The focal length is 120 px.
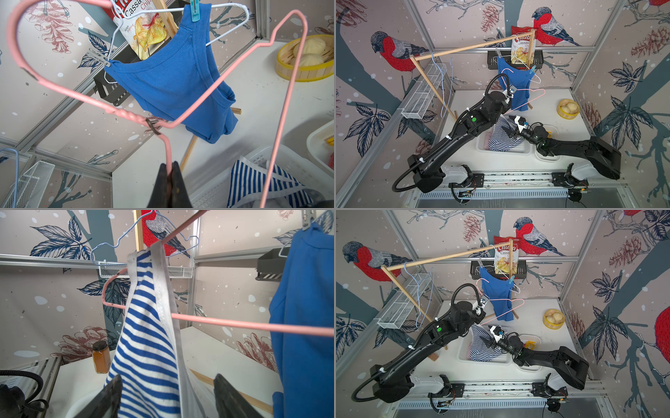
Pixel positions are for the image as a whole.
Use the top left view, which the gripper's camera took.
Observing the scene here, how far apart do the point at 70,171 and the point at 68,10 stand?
0.65 meters

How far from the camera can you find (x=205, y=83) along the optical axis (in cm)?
27.7

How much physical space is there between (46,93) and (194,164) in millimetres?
619

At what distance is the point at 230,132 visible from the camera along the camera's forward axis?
16.51 inches

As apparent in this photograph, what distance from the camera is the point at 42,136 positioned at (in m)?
0.49

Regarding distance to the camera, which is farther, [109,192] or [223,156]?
[109,192]

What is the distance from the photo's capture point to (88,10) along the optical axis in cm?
38.9

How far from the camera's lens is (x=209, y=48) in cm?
22.7

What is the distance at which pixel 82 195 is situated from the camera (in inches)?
21.71

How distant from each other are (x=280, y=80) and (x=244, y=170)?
400mm

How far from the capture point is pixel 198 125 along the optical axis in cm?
41.9

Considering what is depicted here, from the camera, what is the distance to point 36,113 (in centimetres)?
44.6

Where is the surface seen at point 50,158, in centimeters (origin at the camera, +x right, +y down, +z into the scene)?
(-50.7, 23.5, 51.2)

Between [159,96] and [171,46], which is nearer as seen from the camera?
[171,46]

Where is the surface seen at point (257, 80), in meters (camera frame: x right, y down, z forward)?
(0.410, -0.089, 0.525)

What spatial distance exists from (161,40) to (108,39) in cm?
23.0

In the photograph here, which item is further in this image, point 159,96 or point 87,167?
point 87,167
